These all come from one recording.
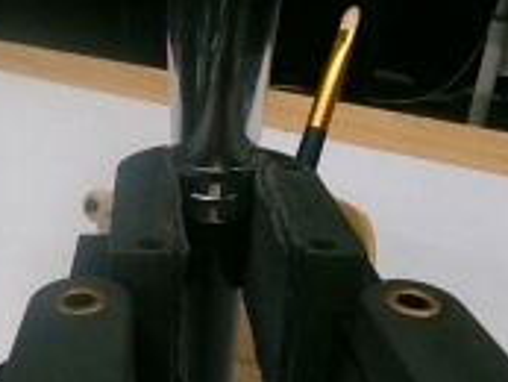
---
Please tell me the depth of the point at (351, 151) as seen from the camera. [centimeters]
40.9
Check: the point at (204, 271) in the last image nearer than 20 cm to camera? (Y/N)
Y
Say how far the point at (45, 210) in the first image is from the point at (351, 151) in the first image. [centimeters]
19.0
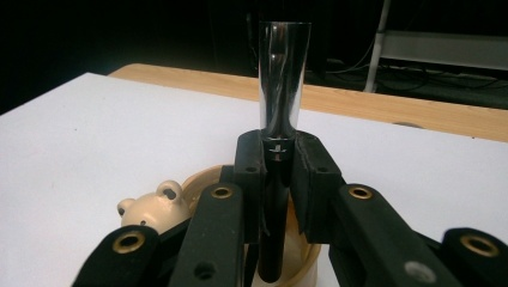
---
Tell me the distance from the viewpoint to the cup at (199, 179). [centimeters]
12.9
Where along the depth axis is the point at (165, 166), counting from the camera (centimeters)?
26.8
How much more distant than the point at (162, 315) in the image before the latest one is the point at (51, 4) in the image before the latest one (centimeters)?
145.9
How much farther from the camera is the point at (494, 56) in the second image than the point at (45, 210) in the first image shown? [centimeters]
85.6
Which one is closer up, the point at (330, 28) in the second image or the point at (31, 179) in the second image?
point at (31, 179) in the second image
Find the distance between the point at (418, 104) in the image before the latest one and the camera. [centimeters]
198.3
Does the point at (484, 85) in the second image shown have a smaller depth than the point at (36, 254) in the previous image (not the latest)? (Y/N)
N
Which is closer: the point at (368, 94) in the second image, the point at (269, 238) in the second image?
point at (269, 238) in the second image
